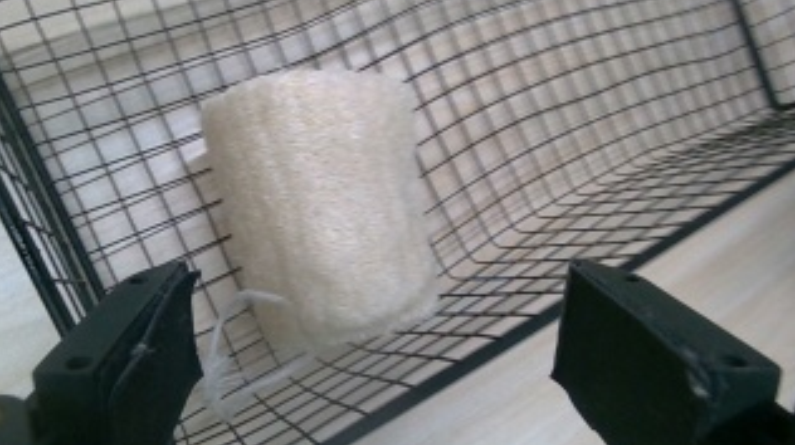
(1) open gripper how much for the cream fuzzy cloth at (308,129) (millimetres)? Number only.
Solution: 57
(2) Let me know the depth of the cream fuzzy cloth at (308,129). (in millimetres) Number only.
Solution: 144
